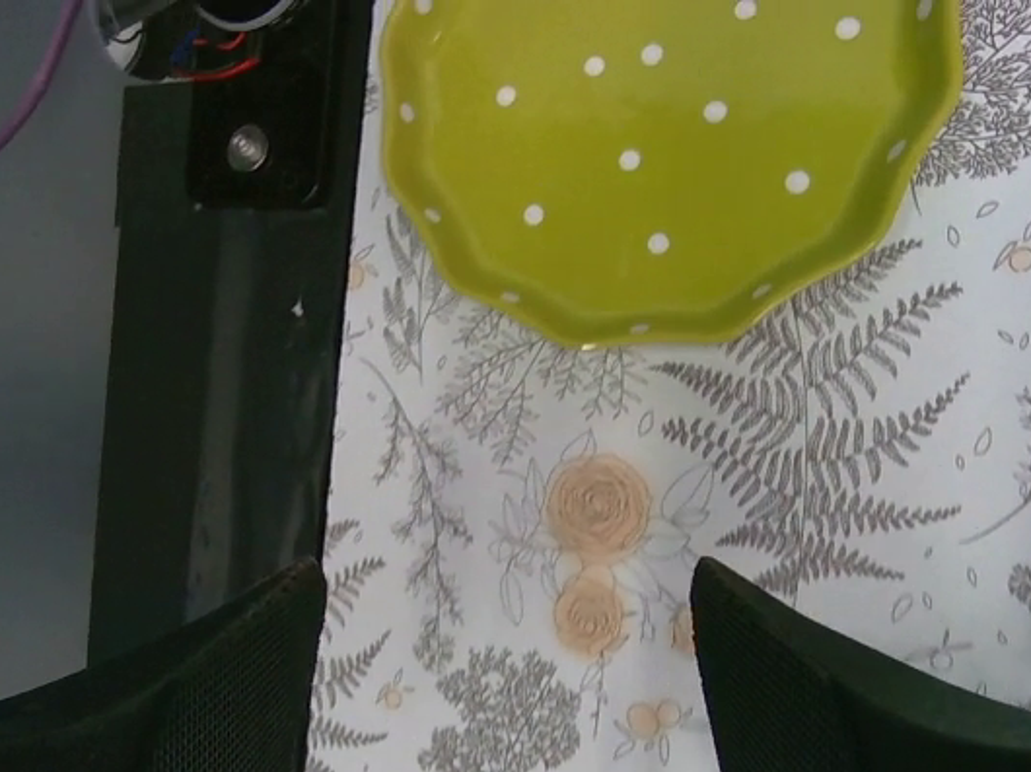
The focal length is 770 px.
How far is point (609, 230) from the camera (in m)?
0.271
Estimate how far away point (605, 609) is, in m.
0.284
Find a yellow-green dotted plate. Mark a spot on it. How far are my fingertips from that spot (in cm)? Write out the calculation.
Where the fingertips would meet: pixel (505, 573), depth ≈ 14.9 cm
Yellow-green dotted plate: pixel (617, 170), depth ≈ 27.0 cm
Ahead = object depth − fingertip depth = 27.0 − 14.9 = 12.1 cm
Right of the fingertips ≈ 3.9 cm
Down from the fingertips ≈ -12.7 cm
Total distance = √(ahead² + right² + down²) = √(12.1² + 3.9² + (-12.7)²) = 18.0 cm
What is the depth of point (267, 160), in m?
0.323
